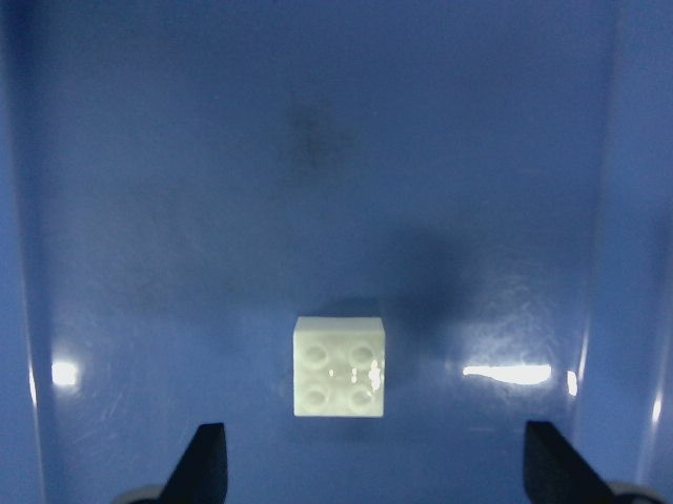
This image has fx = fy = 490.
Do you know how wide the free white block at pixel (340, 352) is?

3.3cm

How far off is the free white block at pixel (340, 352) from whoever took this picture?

17.6cm

